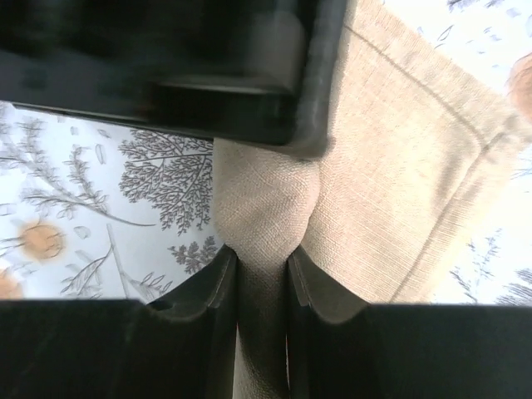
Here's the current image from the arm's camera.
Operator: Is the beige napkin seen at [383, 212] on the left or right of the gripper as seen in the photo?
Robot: right
